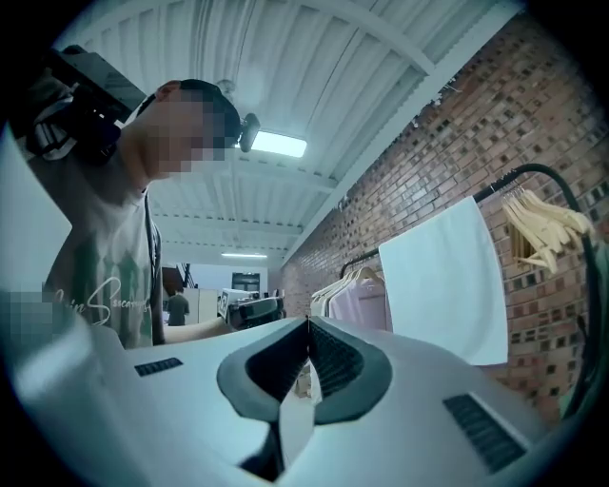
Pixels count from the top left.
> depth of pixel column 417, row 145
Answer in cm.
About 74.4 cm.
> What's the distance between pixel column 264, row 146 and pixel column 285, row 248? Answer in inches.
Roughly 118.1 in.
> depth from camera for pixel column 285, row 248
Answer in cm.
Maybe 385.2 cm.
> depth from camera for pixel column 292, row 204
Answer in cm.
Depth: 240.3 cm.
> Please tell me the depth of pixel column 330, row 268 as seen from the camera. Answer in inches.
Looks like 71.8 in.
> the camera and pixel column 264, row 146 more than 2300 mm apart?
No.
